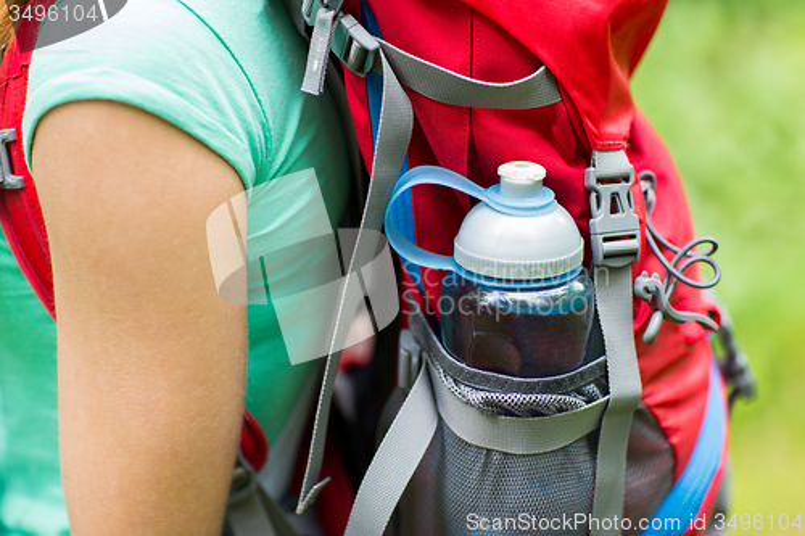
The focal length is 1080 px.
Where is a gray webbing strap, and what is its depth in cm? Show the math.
Pixel: (361, 251)
Edge pixels: (300, 512), (390, 68)
Size in pixels = sqrt((390 - 300)^2 + (512 - 68)^2) = 453 px
Real size: about 22.5 cm
Depth = focal length * real size / size in pixels = 1080 * 22.5 / 453 = 53.6 cm
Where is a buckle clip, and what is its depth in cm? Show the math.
Pixel: (612, 218)
Edge pixels: (607, 169), (619, 266)
Size in pixels = sqrt((619 - 607)^2 + (266 - 169)^2) = 98 px
Real size: about 4.9 cm
Depth = focal length * real size / size in pixels = 1080 * 4.9 / 98 = 54.0 cm
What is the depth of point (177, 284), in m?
0.504
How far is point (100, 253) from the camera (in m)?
0.490
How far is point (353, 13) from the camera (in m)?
0.543
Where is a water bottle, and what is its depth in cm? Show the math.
Pixel: (509, 276)
Edge pixels: (456, 174), (548, 375)
Size in pixels = sqrt((548 - 456)^2 + (375 - 174)^2) = 221 px
Real size: about 11.1 cm
Depth = focal length * real size / size in pixels = 1080 * 11.1 / 221 = 54.2 cm
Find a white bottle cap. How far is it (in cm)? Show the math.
Pixel: (519, 234)
Edge pixels: (456, 237), (577, 229)
Size in pixels = sqrt((577 - 456)^2 + (237 - 229)^2) = 121 px
Real size: about 5.9 cm
Depth = focal length * real size / size in pixels = 1080 * 5.9 / 121 = 52.7 cm
